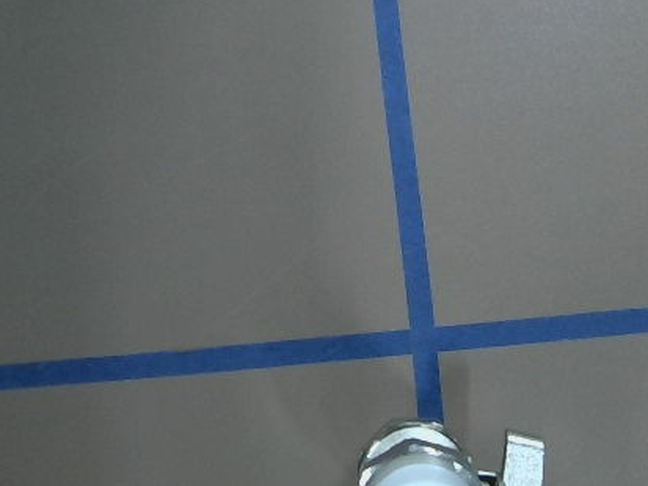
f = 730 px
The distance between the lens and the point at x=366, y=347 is 29.1 centimeters.
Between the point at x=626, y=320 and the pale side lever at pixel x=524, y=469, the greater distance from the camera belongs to the point at x=626, y=320.
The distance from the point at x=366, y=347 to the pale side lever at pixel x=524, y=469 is 8.1 centimeters.
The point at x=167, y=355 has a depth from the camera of 29.8 centimeters.
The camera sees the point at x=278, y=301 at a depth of 29.5 centimeters.
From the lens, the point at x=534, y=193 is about 28.9 centimeters away.
